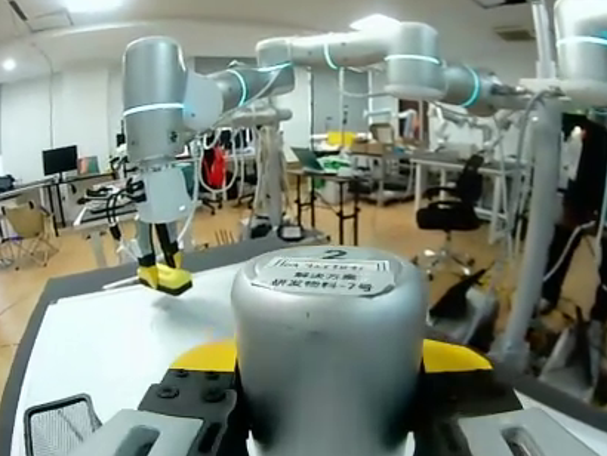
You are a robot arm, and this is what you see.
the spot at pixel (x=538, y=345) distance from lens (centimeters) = 95
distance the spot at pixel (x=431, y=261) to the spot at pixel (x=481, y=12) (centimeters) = 302
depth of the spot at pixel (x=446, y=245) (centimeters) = 226
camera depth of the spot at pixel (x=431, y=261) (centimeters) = 236
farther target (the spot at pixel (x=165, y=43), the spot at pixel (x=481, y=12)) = spot at pixel (x=481, y=12)
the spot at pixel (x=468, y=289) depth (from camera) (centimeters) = 116
